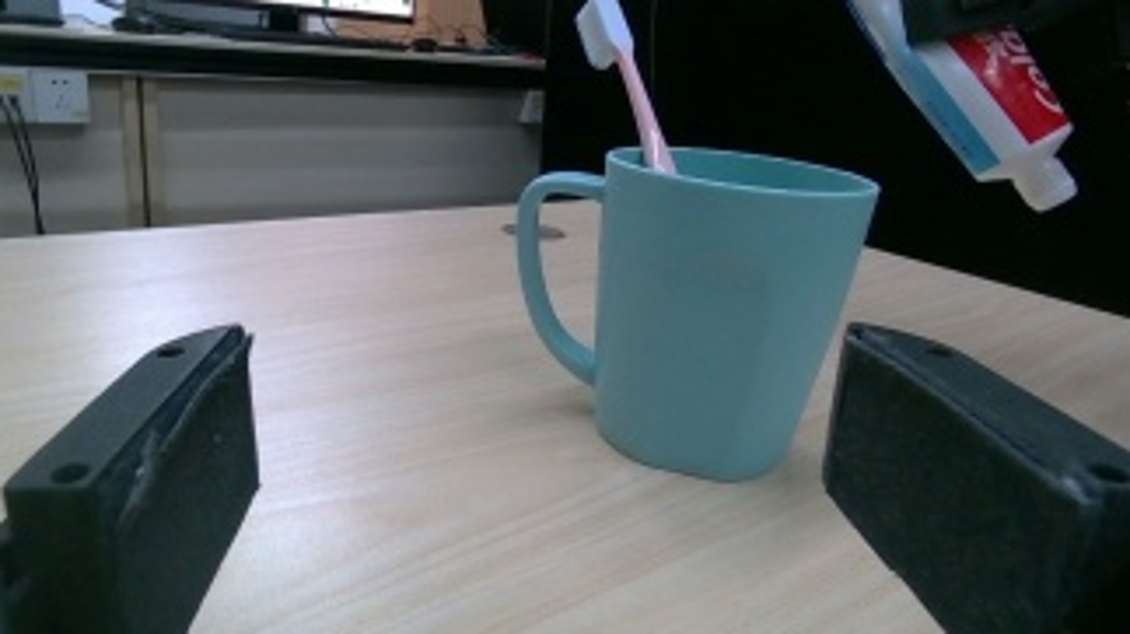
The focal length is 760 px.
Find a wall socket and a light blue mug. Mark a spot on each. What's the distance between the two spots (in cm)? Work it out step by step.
Wall socket: pixel (50, 92), depth ≈ 123.6 cm
Light blue mug: pixel (736, 236), depth ≈ 22.1 cm
Difference across the image ≈ 83.5 cm
Depth difference = 123.6 - 22.1 = 101.5 cm
Distance = sqrt(difference across the image^2 + depth difference^2) = sqrt(83.5^2 + 101.5^2) = 131.4 cm
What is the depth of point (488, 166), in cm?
186.6
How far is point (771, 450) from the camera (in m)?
0.258
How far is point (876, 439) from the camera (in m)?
0.090
